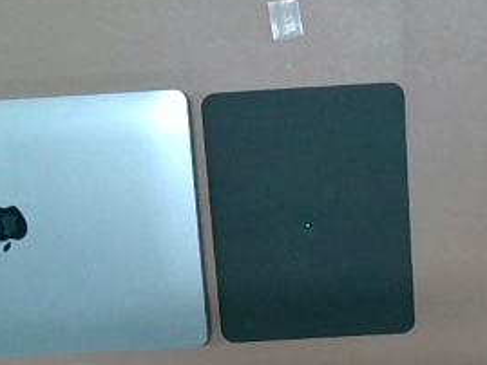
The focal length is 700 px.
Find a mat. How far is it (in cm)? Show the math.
Pixel: (306, 210)
Endpoints: (302, 89), (315, 336)
Span in pixels = sqrt((315 - 302)^2 + (336 - 89)^2) = 247 px
True span: about 20.4 cm
Depth = focal length * true span / span in pixels = 700 * 20.4 / 247 = 57.8 cm
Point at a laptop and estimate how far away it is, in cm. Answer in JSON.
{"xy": [11, 223], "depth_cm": 57.0}
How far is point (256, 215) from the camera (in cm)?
57.4
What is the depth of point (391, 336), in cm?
59.1
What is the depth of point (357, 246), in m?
0.578
